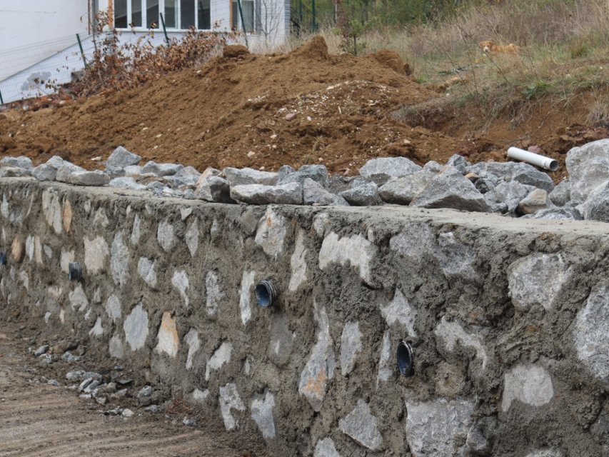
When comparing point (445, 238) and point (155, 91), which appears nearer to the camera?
point (445, 238)

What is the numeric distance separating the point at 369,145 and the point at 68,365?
272cm

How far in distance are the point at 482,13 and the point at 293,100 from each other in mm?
4639

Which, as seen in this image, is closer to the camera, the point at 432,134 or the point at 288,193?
the point at 288,193

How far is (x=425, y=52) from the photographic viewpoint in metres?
10.5

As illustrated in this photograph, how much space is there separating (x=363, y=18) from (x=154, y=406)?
16191mm

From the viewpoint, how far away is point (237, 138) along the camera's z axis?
7.49m

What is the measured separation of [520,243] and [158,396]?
2.40 meters

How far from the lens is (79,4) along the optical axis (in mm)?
25193

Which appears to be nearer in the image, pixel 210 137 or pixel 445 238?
pixel 445 238

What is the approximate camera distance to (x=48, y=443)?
3673mm

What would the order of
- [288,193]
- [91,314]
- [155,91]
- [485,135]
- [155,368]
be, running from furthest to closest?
[155,91]
[485,135]
[91,314]
[155,368]
[288,193]

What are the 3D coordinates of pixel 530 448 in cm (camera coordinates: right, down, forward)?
(56, 55, 220)

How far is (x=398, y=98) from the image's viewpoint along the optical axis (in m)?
7.47

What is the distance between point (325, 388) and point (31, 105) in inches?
499

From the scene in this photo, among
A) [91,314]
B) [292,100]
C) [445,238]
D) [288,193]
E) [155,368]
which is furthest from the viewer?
[292,100]

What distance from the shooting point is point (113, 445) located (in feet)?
11.9

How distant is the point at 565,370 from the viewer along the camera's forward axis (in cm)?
208

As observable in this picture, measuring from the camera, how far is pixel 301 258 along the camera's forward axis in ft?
10.5

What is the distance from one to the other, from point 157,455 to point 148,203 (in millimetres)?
1392

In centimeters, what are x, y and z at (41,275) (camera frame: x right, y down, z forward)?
(-175, 31, 592)

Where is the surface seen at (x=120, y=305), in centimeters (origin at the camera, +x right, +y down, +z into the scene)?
(-98, 41, 473)

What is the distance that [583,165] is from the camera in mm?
4052
